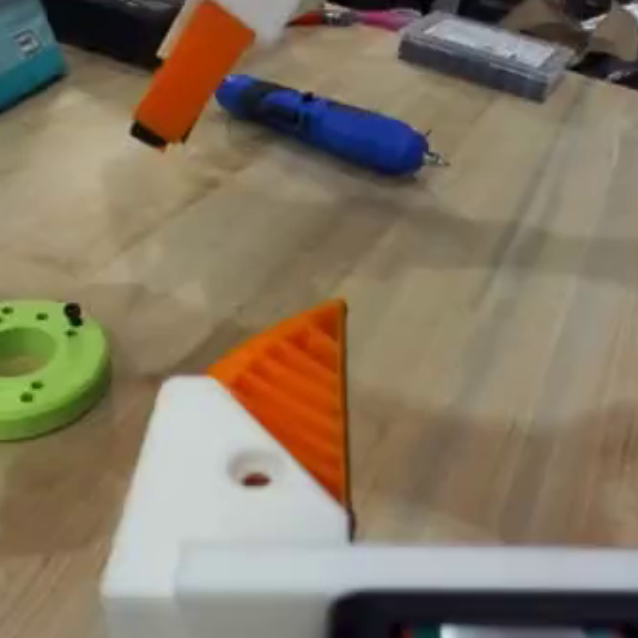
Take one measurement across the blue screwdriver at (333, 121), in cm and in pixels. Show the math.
Physical span ≈ 4.2 cm
Opposite edges: (323, 150), (340, 103)
Span in pixels = √((340 - 323)² + (150 - 103)²) = 50 px
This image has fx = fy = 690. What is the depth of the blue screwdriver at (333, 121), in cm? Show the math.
Depth = focal length · physical span / span in pixels = 690 · 4.2 / 50 = 58.0 cm
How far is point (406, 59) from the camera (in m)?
0.852
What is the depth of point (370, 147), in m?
0.587
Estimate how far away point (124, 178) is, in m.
0.543
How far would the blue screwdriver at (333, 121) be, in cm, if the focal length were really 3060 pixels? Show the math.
Depth = focal length · physical span / span in pixels = 3060 · 4.2 / 50 = 257.0 cm
